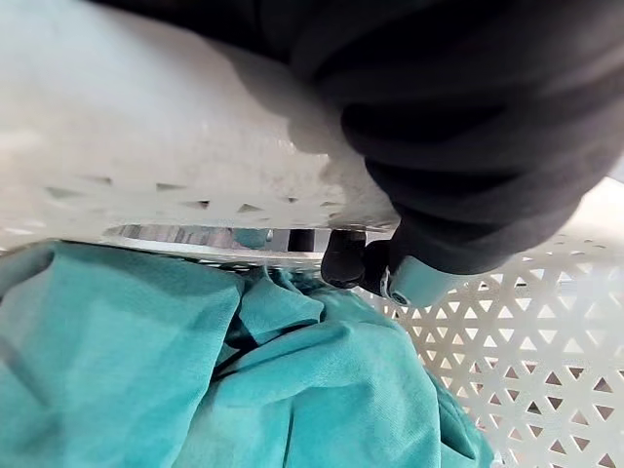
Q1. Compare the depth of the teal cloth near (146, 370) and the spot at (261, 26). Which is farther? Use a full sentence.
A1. In terms of distance to the camera, between the teal cloth near (146, 370) and the spot at (261, 26) the larger belongs to the teal cloth near (146, 370).

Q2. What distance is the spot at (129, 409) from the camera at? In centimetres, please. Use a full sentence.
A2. Looking through the camera, the spot at (129, 409) is about 10 cm away.

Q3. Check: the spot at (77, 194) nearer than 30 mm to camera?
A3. No.

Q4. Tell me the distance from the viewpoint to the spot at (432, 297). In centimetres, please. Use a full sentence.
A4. The distance between the lens and the spot at (432, 297) is 11 cm.

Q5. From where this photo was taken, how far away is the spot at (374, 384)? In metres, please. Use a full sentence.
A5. The estimated depth of the spot at (374, 384) from the camera is 0.12 m.

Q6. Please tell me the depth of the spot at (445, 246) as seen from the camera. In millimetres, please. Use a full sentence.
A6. The distance from the camera to the spot at (445, 246) is 76 mm.

